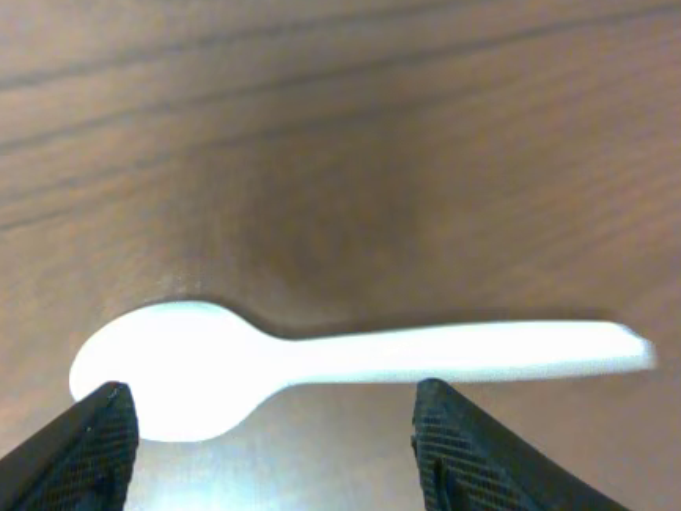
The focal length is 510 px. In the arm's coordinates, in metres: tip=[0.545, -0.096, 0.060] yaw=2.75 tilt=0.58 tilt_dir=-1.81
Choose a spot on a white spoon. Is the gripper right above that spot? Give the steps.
White spoon: at (202, 365)
Going straight down, the gripper lands at: (286, 377)
Gap right in the image ≈ -0.027 m
Gap up in the image ≈ 0.003 m
Image right, in the arm's axes = (cos(yaw), sin(yaw)) = (cos(2.75), sin(2.75)) = (-0.924, 0.382)
Image up, in the arm's axes = (-sin(yaw), cos(yaw)) = (-0.382, -0.924)
Move = gap right · image right + gap up · image up = -0.027 · (-0.924, 0.382) + 0.003 · (-0.382, -0.924) = (0.024, -0.013) m
Target = tip + move = (0.545, -0.096) + (0.024, -0.013) = (0.569, -0.109) m
Distance to move = √(0.024² + (-0.013)²) = 0.027 m
Lined up (within 0.02 m)? 0.027 ≥ 0.02, so no
